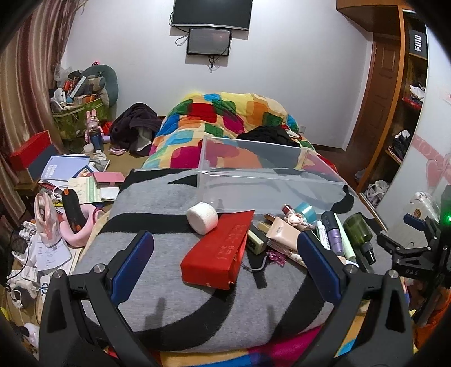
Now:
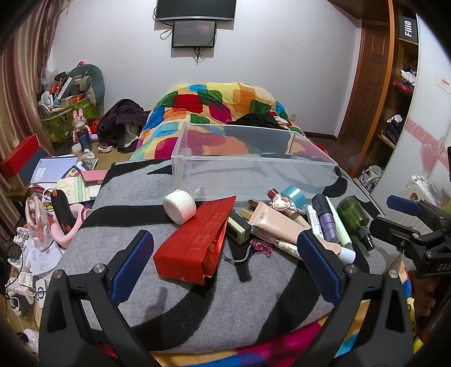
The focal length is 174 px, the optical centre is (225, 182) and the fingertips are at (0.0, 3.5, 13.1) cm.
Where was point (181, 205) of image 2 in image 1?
[206, 217]
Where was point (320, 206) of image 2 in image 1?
[328, 222]
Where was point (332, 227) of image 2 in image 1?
[338, 241]
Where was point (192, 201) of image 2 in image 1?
[215, 213]
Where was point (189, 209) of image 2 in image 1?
[212, 221]
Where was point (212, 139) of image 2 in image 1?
[227, 151]
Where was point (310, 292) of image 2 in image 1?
[317, 299]
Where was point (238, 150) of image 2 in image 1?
[252, 163]
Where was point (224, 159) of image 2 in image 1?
[241, 173]
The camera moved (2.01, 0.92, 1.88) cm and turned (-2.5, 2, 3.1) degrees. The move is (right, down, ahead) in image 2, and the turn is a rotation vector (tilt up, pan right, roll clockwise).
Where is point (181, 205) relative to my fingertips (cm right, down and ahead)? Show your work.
In image 1: (206, 217)
Lens distortion: small
Corrected for the turn = (206, 217) rotated by (2.5, -2, -3.1) degrees = (202, 210)
Disparity in x = 202 - 181 = 21 px
Pixels from centre = 202 - 225 = -23 px
Depth = (focal length * move right - pixels from centre * move ahead) / disparity = (174 * 2.01 - (-23) * 1.88) / 21 = (349.74 - (-43.24)) / 21 = 392.98 / 21 = 18.7 cm
Right of the camera: about -4.9 cm
Down from the camera: about 2.6 cm
Offset = (right, down, depth) - fingertips = (-4.9, 2.6, 18.7) - (0.0, 3.5, 13.1) = (-4.9, -0.9, 5.6) cm
Is that point where the fingertips would close? no
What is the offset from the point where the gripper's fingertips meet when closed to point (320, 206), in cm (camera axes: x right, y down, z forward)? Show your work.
In image 1: (328, 222)
Lens distortion: too large to triangulate
Depth by eye: about 22.8 cm
Right of the camera: about 14.0 cm
Down from the camera: about 3.6 cm
Offset = (right, down, depth) - fingertips = (14.0, 3.6, 22.8) - (0.0, 3.5, 13.1) = (14.0, 0.1, 9.7) cm
Is that point where the fingertips would close? no
